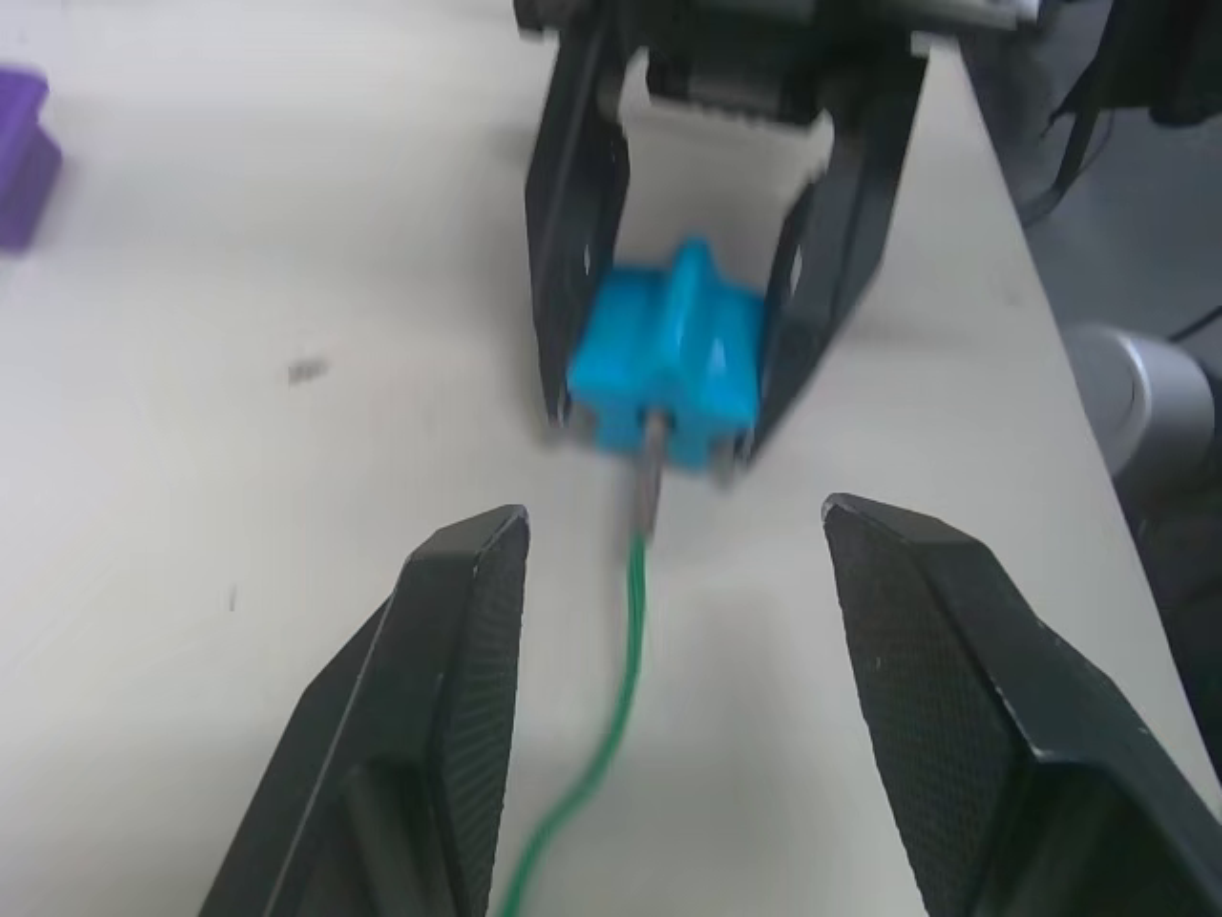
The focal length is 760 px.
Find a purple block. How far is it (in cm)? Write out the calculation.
Position in the image: (31, 157)
Edge pixels: (31, 73), (31, 237)
Apparent size = 237 - 73 = 164 px
Real size: about 3.1 cm
Depth = focal length * real size / apparent size = 760 * 3.1 / 164 = 14.4 cm
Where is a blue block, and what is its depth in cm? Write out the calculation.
Position in the image: (673, 335)
Edge pixels: (586, 328), (757, 369)
Apparent size = sqrt((757 - 586)^2 + (369 - 328)^2) = 176 px
Real size: about 3.0 cm
Depth = focal length * real size / apparent size = 760 * 3.0 / 176 = 13.0 cm
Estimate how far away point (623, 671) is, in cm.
12.2
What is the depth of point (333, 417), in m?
0.14
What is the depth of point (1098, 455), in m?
0.16
